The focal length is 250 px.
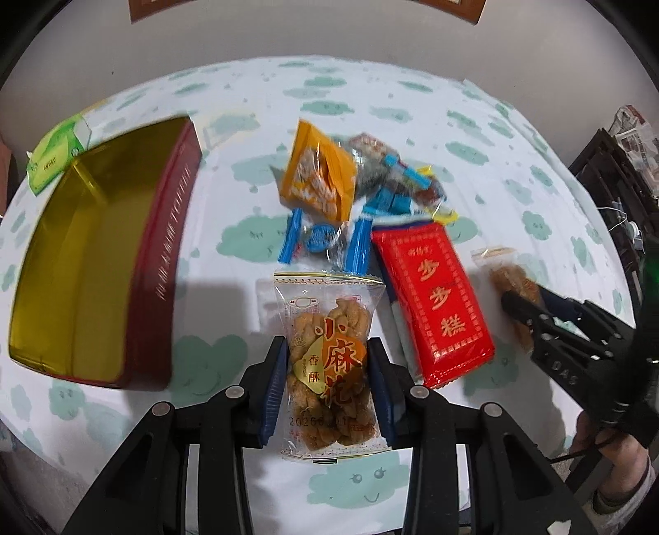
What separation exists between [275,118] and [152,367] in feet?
0.928

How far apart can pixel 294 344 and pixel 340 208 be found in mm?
99

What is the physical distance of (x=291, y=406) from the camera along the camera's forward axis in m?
0.104

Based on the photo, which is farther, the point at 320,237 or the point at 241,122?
the point at 241,122

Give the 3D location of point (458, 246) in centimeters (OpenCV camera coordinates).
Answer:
(11.4, -2.9, 20.0)

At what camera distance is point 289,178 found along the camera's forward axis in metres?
0.186

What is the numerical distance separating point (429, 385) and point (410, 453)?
0.052m

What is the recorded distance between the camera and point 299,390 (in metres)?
0.104

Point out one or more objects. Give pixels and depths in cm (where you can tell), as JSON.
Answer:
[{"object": "green box", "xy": [57, 154]}, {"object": "orange packet", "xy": [319, 181], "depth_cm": 15.9}, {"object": "open red toffee tin", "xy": [164, 268], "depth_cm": 14.4}, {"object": "blue candy packet", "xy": [325, 241], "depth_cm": 16.2}, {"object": "red cake packet", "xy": [433, 304], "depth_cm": 14.4}]

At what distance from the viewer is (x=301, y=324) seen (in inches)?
4.60

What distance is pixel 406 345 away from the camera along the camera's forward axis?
15.1 centimetres

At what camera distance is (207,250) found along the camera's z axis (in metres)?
0.175

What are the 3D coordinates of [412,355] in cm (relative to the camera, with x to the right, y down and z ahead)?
(5.1, 4.6, 14.4)

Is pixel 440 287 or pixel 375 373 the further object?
pixel 440 287

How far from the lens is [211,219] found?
7.35 inches

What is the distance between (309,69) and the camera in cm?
34.0

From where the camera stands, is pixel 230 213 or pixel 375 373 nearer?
pixel 375 373

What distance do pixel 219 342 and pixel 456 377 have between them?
0.150 metres
